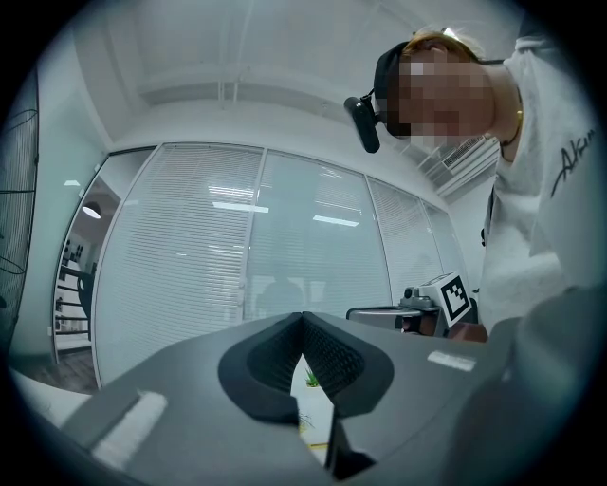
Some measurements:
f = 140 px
Q1. So how far away from us is pixel (409, 150) in this picture?
A1. 2.14 m

Q2. What's the range from the camera to pixel (413, 327)?
A2. 0.16 m

Q3. Camera distance of pixel (411, 154)?
A3. 2.21 m

Q4. Camera-to-pixel (358, 209) range?
A4. 1.25 m

